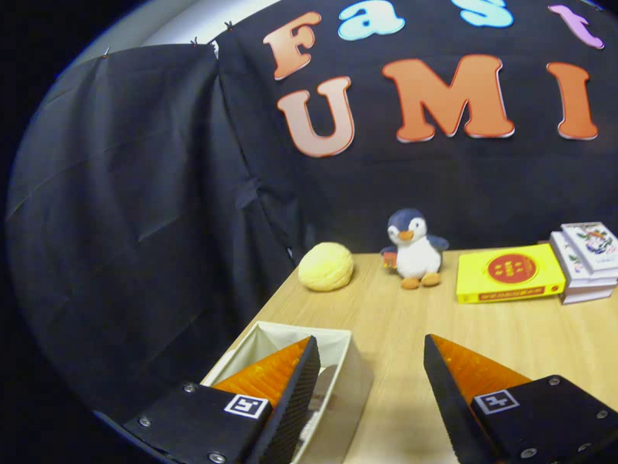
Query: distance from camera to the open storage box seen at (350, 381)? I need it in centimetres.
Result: 29.6 centimetres from the camera.
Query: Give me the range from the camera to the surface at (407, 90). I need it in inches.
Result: It's about 23.6 inches away.
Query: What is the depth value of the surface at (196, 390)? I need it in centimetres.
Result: The surface at (196, 390) sits about 7.4 centimetres away.
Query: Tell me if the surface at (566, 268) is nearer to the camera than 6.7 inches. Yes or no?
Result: No.
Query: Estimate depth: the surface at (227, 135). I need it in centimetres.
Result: Around 104.0 centimetres.
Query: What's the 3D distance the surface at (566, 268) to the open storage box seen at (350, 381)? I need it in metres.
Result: About 0.558 metres, straight-line.
